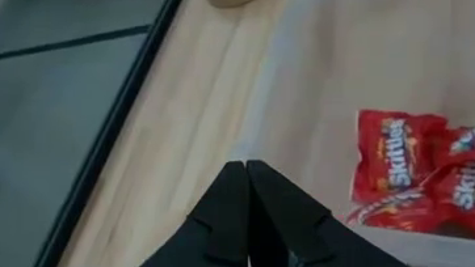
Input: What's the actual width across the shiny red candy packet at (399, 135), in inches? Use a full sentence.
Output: The shiny red candy packet at (399, 135) measures 2.2 in across.
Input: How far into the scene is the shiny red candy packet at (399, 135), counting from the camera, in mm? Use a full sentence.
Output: The camera is separated from the shiny red candy packet at (399, 135) by 339 mm.
